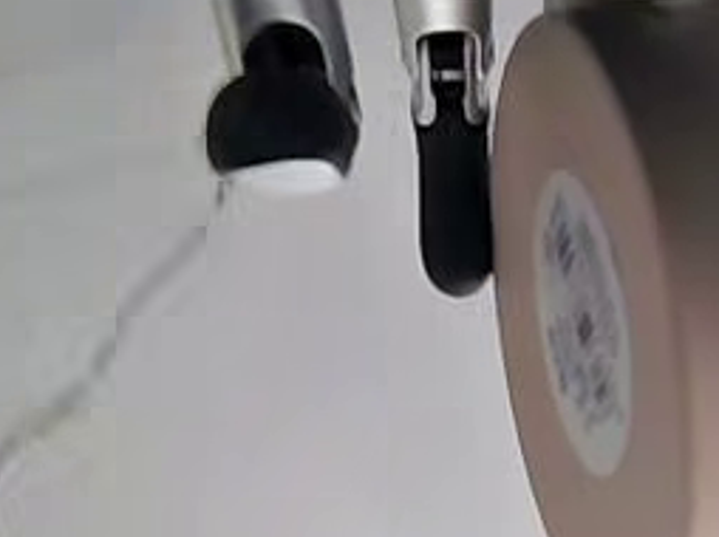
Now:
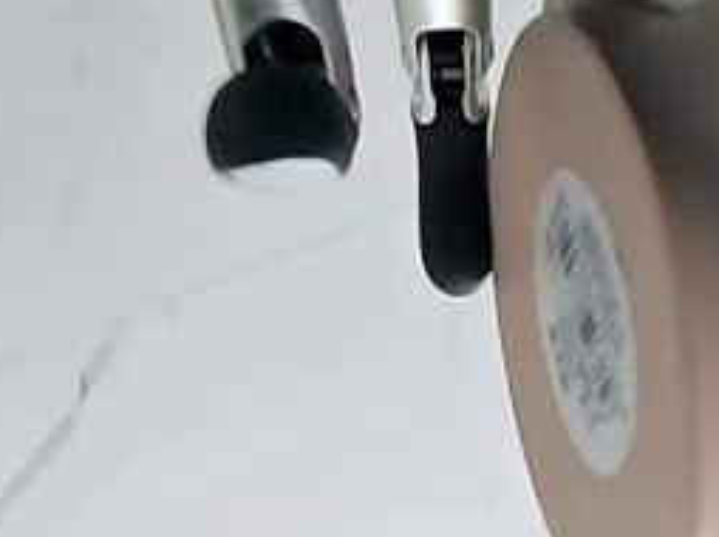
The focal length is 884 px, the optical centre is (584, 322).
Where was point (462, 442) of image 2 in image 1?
hidden
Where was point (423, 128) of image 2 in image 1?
on the gripper
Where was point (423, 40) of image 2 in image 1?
on the gripper
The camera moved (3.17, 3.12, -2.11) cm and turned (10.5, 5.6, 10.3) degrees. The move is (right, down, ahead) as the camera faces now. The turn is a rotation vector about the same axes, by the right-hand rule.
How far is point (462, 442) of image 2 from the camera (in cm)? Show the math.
In image 1: hidden, so can't triangulate
Depth by eye ~ 76.4 cm
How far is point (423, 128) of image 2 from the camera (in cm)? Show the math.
In image 1: it moves with the camera, so can't triangulate
Depth by eye ~ 14.5 cm
